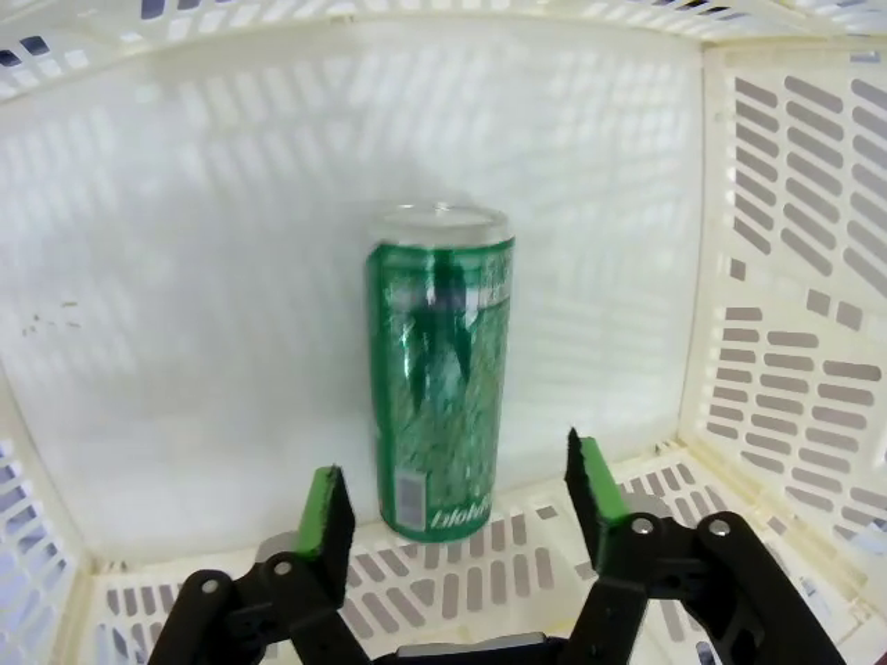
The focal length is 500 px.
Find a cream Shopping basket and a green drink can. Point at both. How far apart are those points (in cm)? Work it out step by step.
Cream Shopping basket: pixel (209, 277), depth ≈ 18.7 cm
Green drink can: pixel (442, 388), depth ≈ 18.6 cm
Gap across the image ≈ 10.3 cm
Depth gap = 18.7 - 18.6 = 0.1 cm
Total distance = √(gap across the image² + depth gap²) = √(10.3² + 0.1²) = 10.3 cm
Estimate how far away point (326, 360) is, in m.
0.213
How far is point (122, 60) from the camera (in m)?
0.143
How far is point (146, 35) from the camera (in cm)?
12.5
